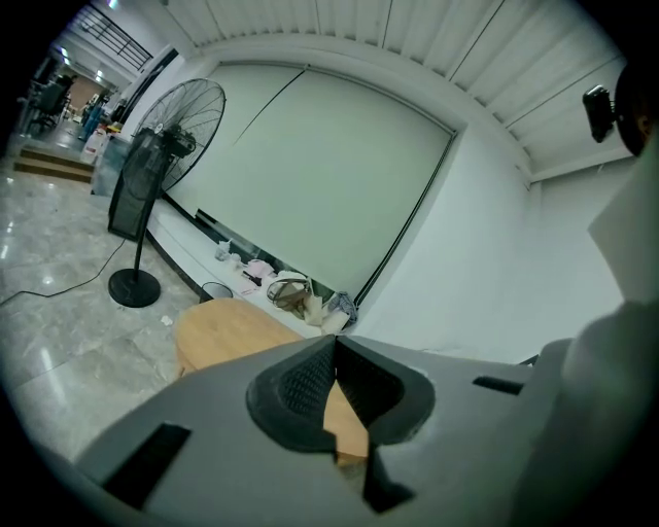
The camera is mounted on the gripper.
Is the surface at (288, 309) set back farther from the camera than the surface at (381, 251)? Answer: no
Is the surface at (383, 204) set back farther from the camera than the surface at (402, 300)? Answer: yes
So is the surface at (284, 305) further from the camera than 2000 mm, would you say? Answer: no
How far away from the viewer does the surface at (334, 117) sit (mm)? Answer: About 1078 mm.
